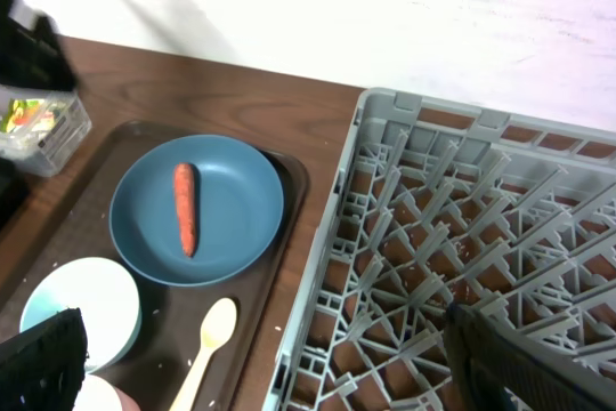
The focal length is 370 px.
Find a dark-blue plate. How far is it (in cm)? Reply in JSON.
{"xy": [240, 194], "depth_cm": 48.5}
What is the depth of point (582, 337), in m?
0.36
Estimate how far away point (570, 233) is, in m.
0.41
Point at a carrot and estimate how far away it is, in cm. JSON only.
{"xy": [184, 182], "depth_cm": 47.4}
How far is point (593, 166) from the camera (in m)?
0.41
